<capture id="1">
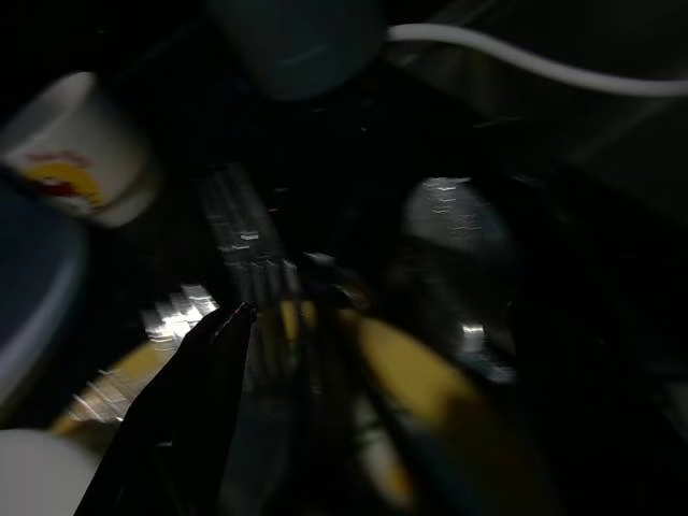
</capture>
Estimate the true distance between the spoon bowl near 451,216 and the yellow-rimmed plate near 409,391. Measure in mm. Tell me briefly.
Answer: Roughly 72 millimetres.
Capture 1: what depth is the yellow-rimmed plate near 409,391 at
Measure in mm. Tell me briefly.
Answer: I'd estimate 131 millimetres.
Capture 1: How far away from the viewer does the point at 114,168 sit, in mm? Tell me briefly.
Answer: Somewhere near 280 millimetres.
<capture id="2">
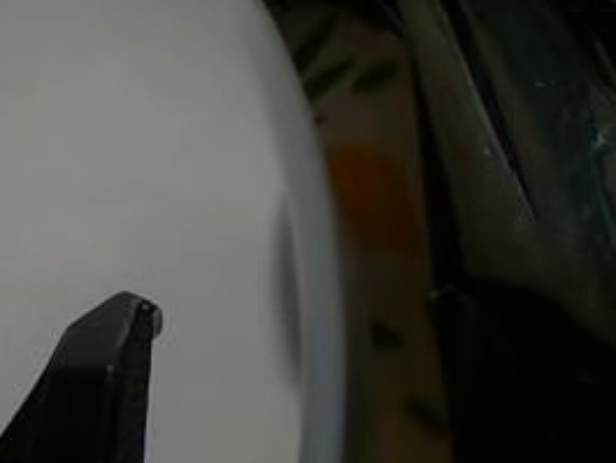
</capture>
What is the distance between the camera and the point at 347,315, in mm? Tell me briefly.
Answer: 84 millimetres from the camera.
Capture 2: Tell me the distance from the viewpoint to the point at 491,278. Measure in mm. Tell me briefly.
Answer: I'd estimate 97 millimetres.
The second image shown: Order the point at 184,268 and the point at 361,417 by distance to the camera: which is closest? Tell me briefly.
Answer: The closer one is the point at 361,417.
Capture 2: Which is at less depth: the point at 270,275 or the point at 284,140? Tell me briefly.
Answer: It's the point at 284,140.
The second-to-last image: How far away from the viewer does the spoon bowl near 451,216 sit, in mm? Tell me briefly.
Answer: Close to 172 millimetres.
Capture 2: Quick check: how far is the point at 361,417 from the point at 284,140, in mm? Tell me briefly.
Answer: Around 25 millimetres, point to point.
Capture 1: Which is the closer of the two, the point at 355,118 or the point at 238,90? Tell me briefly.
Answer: The point at 355,118, by the look of it.
